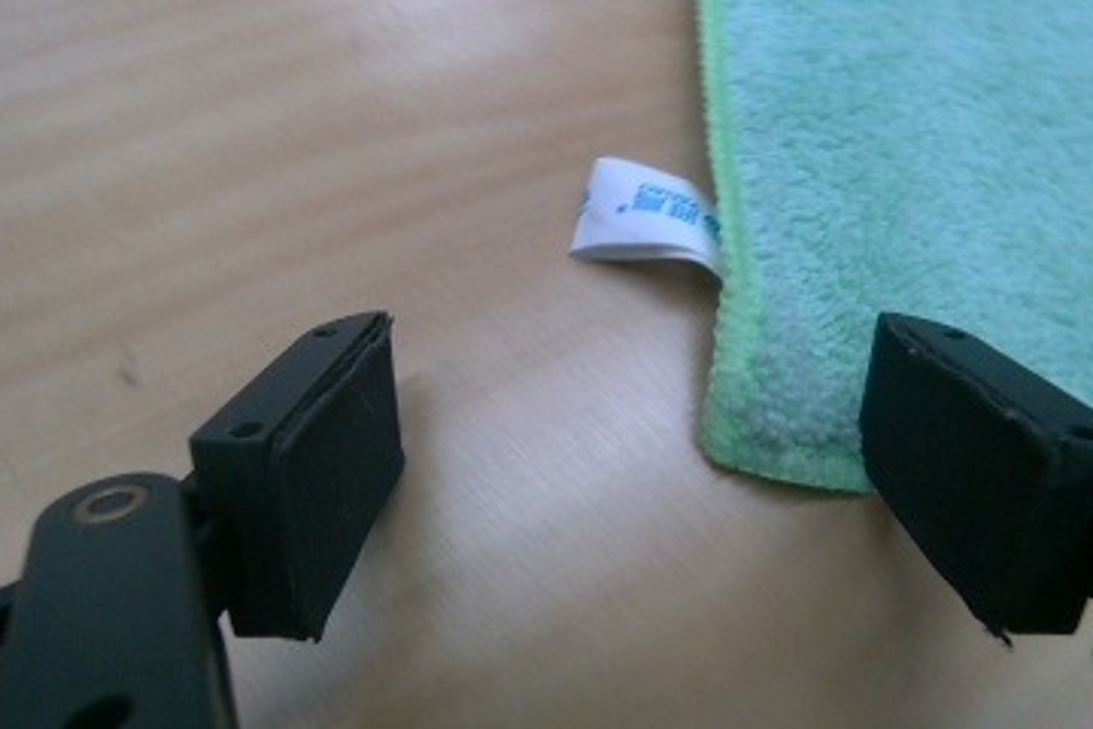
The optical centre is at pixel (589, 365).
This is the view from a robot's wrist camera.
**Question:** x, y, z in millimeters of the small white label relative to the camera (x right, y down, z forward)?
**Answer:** 10, -26, 117

